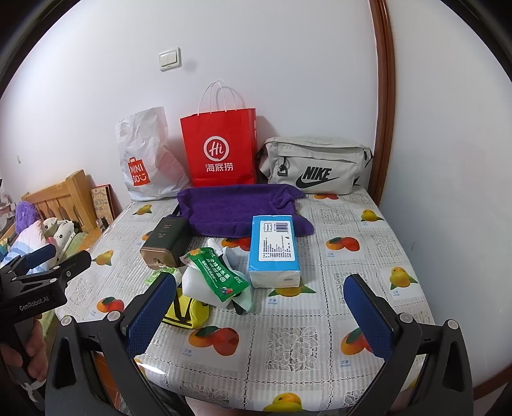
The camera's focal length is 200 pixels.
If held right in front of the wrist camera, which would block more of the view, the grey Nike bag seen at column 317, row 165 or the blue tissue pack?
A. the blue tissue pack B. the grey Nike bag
B. the grey Nike bag
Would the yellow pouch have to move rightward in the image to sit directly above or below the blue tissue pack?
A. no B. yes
B. yes
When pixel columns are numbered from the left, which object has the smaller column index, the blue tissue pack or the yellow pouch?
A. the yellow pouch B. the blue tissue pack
A. the yellow pouch
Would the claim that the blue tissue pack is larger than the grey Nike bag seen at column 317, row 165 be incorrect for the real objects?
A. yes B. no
A. yes
